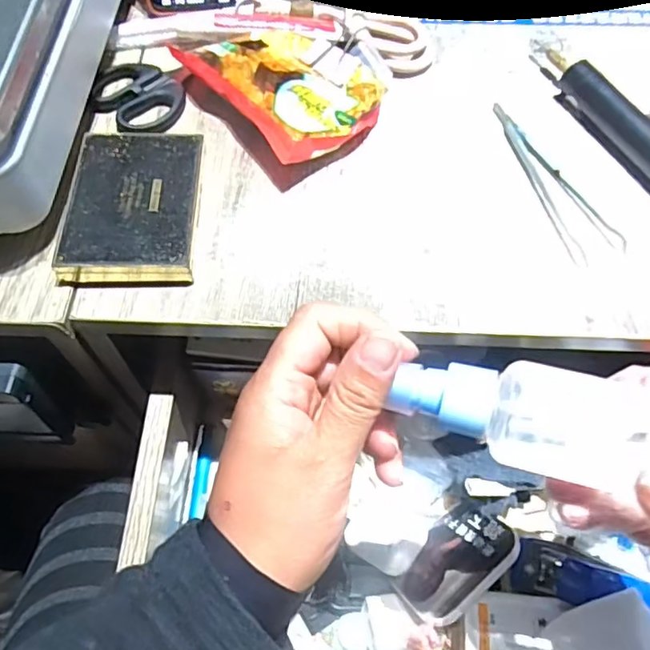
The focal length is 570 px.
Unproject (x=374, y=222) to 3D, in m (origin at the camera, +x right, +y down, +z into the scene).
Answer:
(0.030, -0.062, 0.343)

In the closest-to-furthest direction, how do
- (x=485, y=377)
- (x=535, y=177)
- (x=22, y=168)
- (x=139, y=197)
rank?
(x=485, y=377) → (x=22, y=168) → (x=139, y=197) → (x=535, y=177)

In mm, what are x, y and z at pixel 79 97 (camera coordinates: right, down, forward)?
(-149, -138, 344)

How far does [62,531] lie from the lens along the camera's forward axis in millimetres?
445

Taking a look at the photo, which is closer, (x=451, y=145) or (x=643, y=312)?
(x=643, y=312)

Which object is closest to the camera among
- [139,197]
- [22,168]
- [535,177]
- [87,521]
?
[22,168]

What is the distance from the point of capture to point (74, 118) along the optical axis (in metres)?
0.337

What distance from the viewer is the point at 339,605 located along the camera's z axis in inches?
15.77

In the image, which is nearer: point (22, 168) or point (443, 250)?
point (22, 168)

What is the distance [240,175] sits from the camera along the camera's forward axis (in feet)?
1.168

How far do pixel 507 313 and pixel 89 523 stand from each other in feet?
1.148

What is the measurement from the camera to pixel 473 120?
0.380m

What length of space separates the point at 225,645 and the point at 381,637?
211 mm

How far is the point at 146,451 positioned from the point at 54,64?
22.6 centimetres

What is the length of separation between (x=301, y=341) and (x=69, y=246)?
155 millimetres

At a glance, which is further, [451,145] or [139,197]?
[451,145]

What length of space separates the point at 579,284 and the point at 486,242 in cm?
5.7

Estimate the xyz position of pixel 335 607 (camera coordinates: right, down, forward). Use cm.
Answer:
(0.7, 20.0, 40.2)

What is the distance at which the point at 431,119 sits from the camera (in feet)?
1.247

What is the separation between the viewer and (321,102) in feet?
1.171

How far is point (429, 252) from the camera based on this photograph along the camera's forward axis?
33.1 centimetres

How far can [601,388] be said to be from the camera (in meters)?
0.224

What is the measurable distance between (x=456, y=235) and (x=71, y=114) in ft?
0.782
